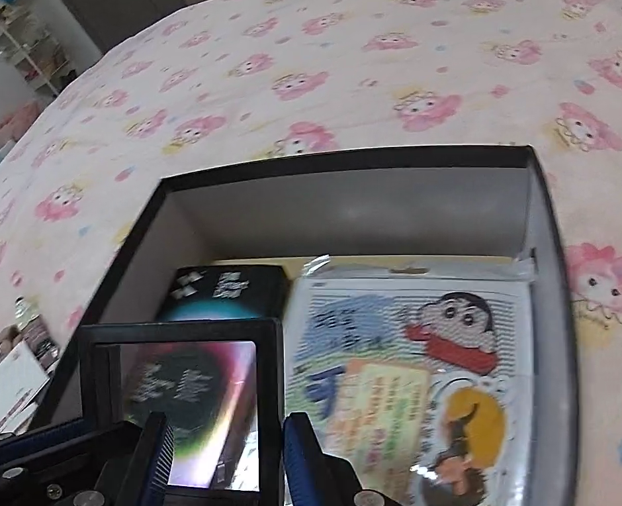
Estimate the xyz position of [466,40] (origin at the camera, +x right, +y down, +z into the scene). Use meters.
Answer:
(0.249, -0.325, 0.529)

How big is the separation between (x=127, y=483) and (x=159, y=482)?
0.49 inches

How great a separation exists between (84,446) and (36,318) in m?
0.420

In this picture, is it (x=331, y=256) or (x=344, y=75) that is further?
(x=344, y=75)

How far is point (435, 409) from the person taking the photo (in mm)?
211

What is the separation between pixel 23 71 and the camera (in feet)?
6.218

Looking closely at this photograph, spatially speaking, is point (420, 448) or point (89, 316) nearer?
point (420, 448)

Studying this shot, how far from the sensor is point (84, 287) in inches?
16.80

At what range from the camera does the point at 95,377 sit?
4.76 inches

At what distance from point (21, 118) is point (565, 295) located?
7.819 ft

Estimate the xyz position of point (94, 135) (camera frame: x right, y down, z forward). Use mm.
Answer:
(-390, -236, 668)

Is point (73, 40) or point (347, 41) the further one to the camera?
point (73, 40)

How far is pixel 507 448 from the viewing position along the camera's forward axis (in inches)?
7.28

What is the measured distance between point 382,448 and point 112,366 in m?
0.152

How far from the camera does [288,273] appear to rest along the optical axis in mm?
324

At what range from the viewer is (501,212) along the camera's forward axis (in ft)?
0.905

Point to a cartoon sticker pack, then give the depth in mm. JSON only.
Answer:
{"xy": [422, 367], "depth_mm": 230}

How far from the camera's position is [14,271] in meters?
0.486
